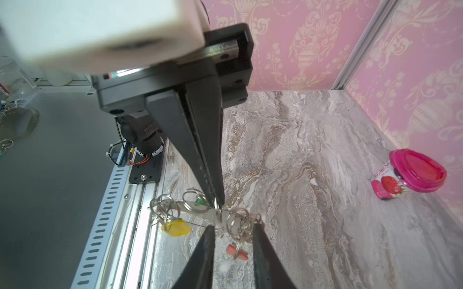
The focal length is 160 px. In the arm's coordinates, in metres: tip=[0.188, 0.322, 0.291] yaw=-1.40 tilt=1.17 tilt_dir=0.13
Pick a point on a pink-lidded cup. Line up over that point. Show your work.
Pink-lidded cup: pixel (410, 173)
Spot straight below the gripper: (217, 271)
Gap right in the picture: about 0.393 m
Gap up in the picture: about 0.145 m
Picture right, in the arm's axes = (cos(yaw), sin(yaw)) = (cos(-1.40), sin(-1.40)) = (0.170, -0.985)
Picture up, in the arm's axes = (-sin(yaw), cos(yaw)) = (0.985, 0.170)
Move = gap right * picture right + gap up * picture up = 0.393 * (0.170, -0.985) + 0.145 * (0.985, 0.170) = (0.210, -0.362) m
Target = tip + move = (0.188, 0.322) + (0.210, -0.362) = (0.398, -0.040) m
Distance to move = sqrt(0.210^2 + (-0.362)^2) = 0.419 m
Lined up before the move (within 0.02 m)? 0.419 >= 0.02, so no
